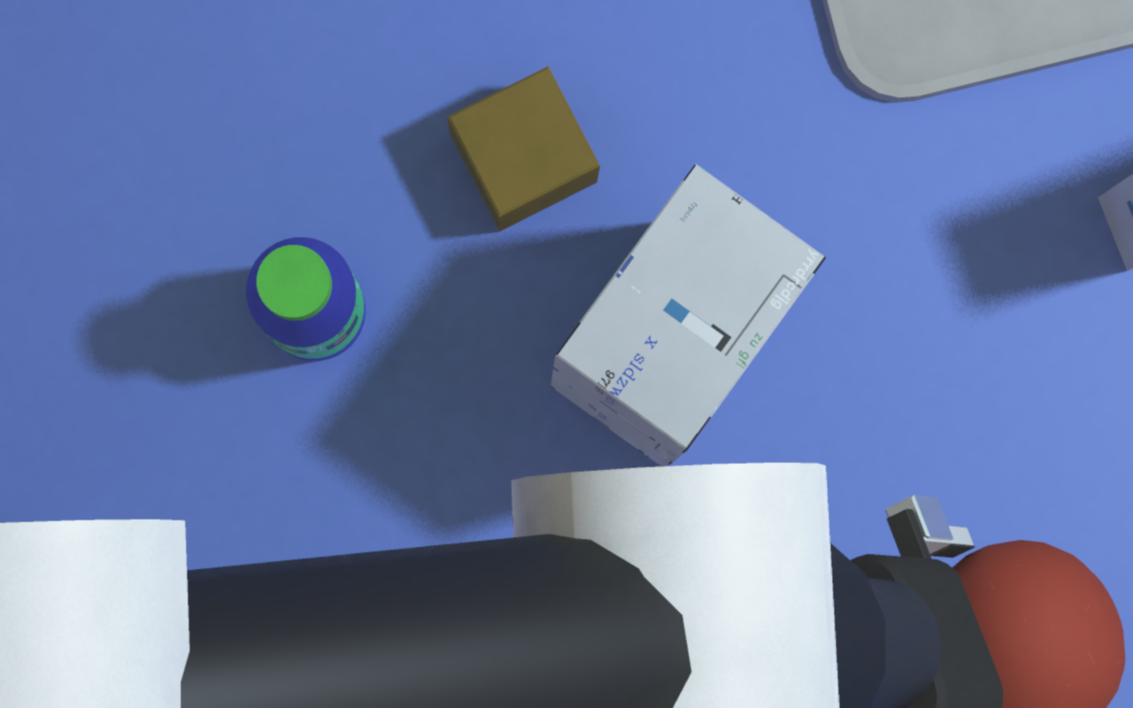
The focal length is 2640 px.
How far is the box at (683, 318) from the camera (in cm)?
102.7
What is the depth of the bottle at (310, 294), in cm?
111.0
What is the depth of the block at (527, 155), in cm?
122.5
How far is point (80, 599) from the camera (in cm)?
61.9
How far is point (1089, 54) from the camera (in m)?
1.205
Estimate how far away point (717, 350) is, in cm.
103.9
